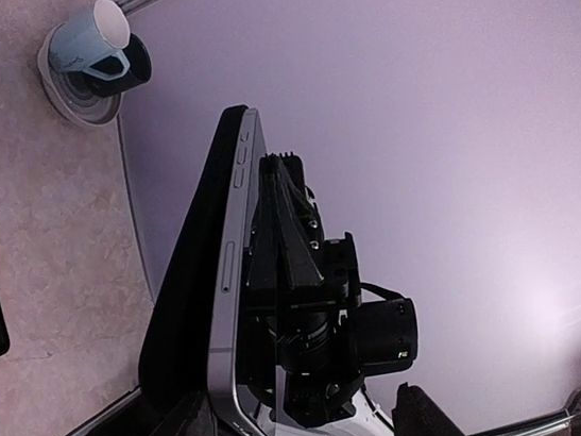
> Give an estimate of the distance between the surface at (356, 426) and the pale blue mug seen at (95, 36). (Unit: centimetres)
56 cm
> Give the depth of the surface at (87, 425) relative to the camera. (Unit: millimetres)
376 mm
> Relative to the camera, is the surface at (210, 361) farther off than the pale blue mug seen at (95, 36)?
No
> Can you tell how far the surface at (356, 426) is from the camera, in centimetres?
35 cm
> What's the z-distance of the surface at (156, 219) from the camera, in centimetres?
68 cm
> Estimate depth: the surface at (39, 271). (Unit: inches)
15 in
